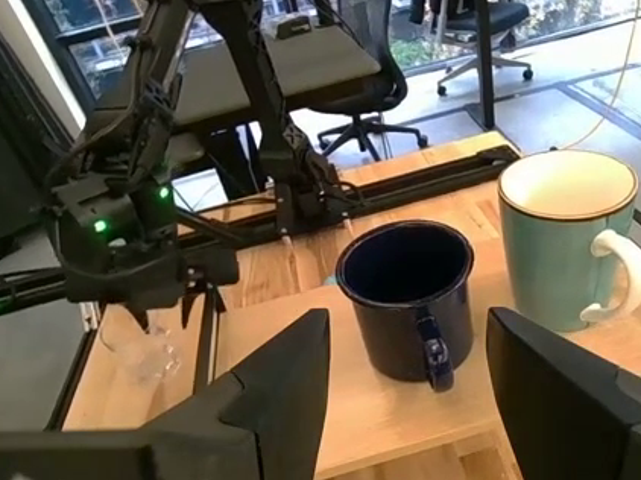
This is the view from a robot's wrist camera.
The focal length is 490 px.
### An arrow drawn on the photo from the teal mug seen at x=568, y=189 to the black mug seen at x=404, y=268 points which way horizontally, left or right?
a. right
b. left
b.

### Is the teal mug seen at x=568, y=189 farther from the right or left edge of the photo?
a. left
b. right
a.

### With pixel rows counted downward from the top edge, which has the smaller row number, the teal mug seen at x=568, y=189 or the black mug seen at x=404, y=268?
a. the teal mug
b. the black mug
a.

